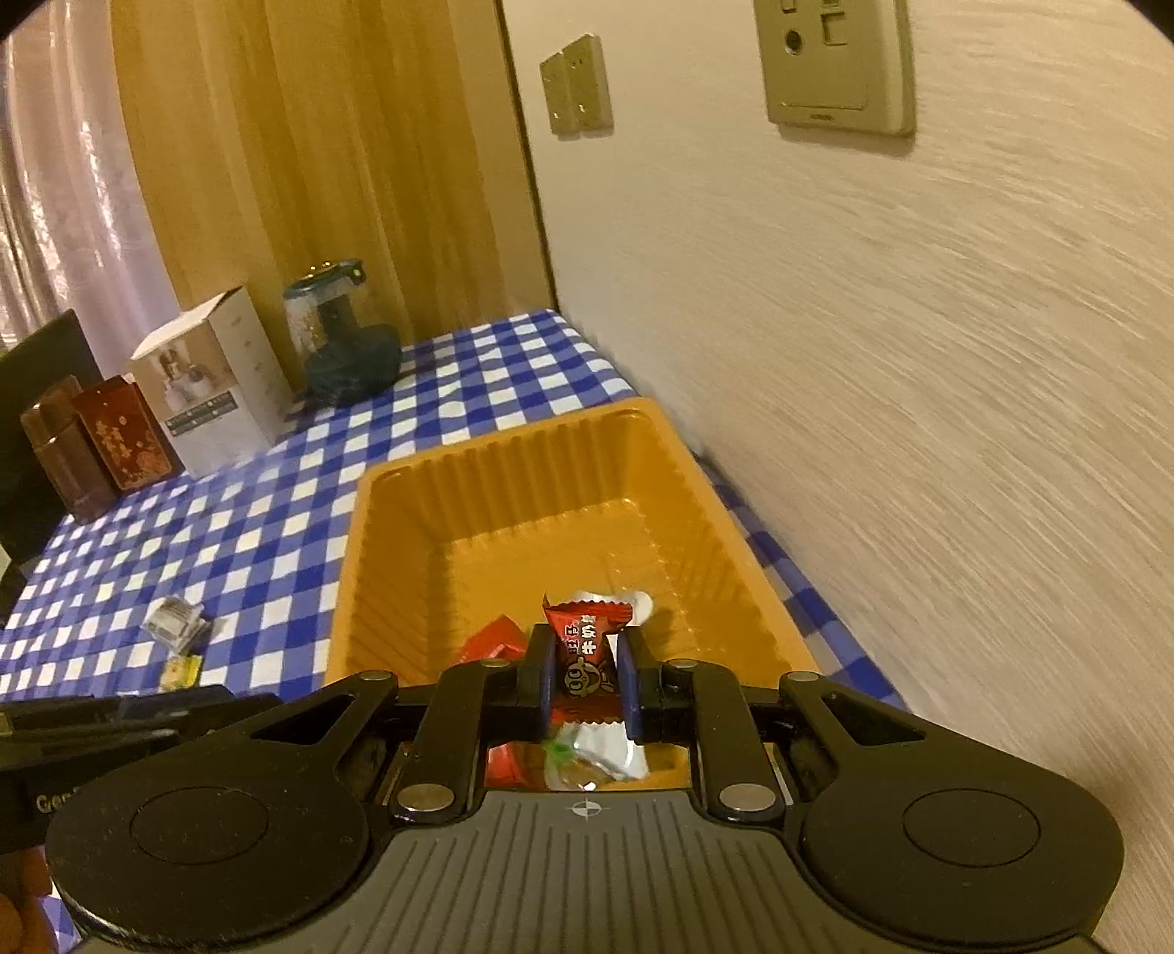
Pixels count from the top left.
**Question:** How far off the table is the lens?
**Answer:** around 26.4 centimeters

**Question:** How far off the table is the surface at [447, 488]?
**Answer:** around 4.3 centimeters

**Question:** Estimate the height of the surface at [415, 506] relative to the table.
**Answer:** around 3.7 centimeters

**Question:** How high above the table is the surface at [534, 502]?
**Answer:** around 1.6 centimeters

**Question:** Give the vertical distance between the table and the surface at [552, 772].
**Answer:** around 2.4 centimeters

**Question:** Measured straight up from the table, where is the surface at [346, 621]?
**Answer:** around 6.8 centimeters

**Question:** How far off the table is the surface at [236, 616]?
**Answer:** around 0.0 centimeters

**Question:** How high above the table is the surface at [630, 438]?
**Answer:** around 4.7 centimeters

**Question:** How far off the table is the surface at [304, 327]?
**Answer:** around 11.7 centimeters

